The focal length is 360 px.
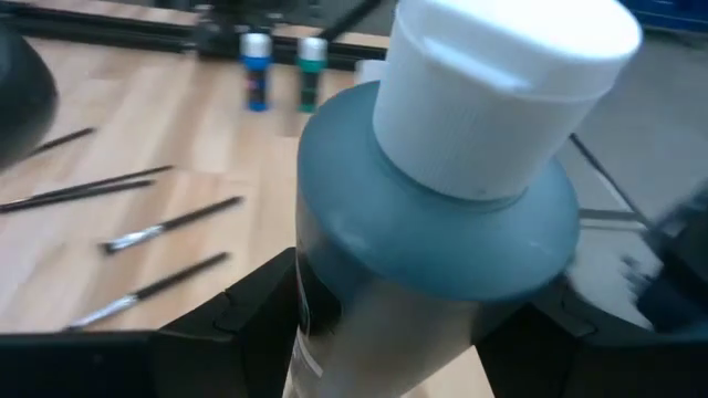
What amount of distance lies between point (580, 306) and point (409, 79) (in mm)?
59

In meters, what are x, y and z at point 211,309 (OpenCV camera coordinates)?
(-0.026, 0.020, 0.065)

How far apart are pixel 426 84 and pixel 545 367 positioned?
2.33 inches

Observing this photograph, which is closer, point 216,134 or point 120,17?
point 216,134

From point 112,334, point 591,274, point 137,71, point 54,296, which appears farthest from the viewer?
point 591,274

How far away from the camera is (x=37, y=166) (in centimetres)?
37.7

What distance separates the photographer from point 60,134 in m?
0.417

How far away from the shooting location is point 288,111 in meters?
0.527

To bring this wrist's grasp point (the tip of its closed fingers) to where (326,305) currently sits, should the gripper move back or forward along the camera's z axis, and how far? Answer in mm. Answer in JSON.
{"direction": "back", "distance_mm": 43}

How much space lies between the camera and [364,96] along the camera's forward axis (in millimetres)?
63

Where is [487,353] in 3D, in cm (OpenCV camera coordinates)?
(3.3, 3.7, 8.9)

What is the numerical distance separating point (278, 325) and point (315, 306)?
1.2cm

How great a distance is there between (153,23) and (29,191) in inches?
16.15

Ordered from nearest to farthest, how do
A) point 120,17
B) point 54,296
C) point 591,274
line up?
point 54,296, point 120,17, point 591,274

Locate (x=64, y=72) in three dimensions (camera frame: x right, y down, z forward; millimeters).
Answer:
(-417, -186, 508)

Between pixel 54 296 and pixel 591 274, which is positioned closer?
pixel 54 296

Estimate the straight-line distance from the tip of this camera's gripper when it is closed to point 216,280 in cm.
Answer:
25.2

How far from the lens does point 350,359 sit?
0.077m

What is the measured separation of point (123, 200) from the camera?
1.191 ft

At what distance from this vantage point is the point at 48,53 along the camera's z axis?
1.760ft

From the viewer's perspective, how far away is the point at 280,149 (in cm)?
45.9

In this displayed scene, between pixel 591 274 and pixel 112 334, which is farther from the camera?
pixel 591 274

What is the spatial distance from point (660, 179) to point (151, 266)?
8.529ft

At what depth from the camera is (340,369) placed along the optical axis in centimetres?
8.5

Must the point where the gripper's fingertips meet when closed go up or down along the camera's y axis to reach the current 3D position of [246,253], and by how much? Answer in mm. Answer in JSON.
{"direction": "down", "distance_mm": 30}

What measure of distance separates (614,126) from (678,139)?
0.452 metres

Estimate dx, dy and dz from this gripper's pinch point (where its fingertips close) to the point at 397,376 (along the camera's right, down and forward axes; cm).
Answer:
(-0.1, 2.0, -2.8)
